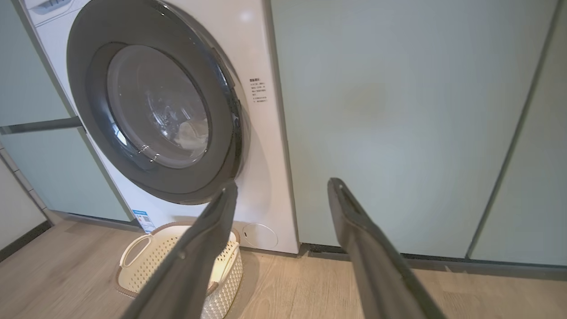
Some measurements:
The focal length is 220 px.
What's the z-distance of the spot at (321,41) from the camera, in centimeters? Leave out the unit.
36.9
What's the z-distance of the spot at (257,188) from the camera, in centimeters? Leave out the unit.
57.2
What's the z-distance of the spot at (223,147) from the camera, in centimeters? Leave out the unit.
48.3
